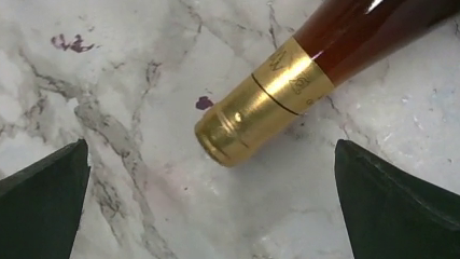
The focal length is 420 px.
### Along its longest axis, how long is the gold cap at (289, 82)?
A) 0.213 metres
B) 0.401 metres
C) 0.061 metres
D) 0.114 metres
C) 0.061 metres

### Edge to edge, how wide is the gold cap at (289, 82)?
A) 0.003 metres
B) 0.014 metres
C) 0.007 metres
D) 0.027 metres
D) 0.027 metres

